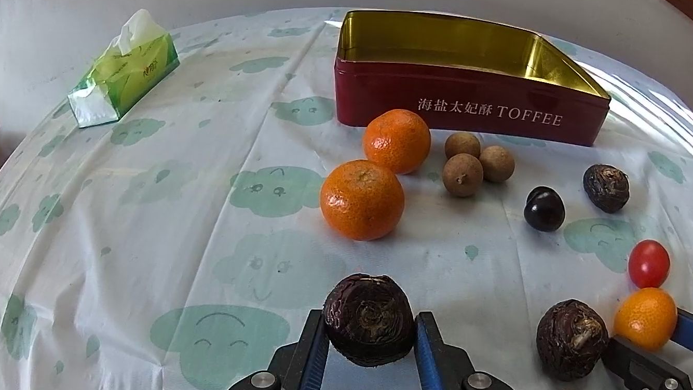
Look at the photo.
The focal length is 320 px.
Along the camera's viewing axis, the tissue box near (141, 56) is 260 mm out.
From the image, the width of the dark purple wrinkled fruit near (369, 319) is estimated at 31 mm.
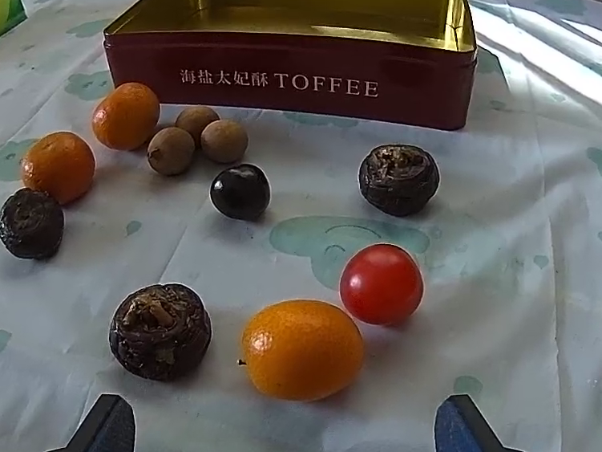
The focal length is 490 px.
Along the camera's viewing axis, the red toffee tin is 249 mm out.
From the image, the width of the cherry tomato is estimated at 31 mm.
